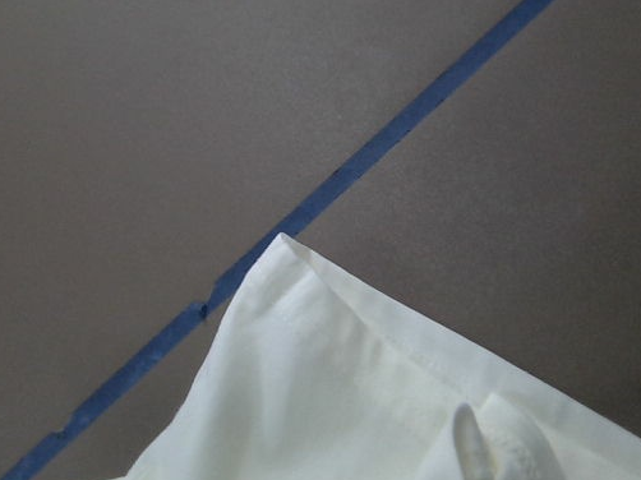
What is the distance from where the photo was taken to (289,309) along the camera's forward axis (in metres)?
0.213

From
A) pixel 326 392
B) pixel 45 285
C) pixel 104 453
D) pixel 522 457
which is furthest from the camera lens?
pixel 45 285

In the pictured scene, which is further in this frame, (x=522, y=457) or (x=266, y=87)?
(x=266, y=87)

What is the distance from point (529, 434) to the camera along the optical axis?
16.9cm

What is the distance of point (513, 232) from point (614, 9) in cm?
10.1

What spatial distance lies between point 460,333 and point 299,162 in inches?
3.95

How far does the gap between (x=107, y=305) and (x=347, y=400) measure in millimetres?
117

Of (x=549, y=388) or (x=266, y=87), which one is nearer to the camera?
(x=549, y=388)

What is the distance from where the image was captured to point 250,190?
0.254m

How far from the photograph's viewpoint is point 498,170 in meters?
0.221

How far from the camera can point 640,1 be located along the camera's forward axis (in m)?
0.232

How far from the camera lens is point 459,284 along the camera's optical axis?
0.208m

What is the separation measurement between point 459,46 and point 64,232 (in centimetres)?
19.8

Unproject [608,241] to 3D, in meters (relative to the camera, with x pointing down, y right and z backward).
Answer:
(0.001, 0.096, -0.198)

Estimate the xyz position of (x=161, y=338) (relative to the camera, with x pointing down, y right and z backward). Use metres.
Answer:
(0.040, -0.064, -0.237)

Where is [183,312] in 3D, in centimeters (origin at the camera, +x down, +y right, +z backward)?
(2.9, -5.6, -23.9)

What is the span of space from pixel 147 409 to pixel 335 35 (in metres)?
0.183

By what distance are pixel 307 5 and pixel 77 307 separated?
0.178 meters

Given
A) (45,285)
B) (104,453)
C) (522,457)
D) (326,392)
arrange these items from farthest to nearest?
(45,285)
(104,453)
(326,392)
(522,457)

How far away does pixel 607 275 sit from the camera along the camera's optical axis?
0.637 feet

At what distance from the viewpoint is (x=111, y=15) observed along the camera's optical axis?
0.336 m

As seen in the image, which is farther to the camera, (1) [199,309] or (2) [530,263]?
(1) [199,309]

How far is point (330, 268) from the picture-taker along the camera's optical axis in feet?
0.718
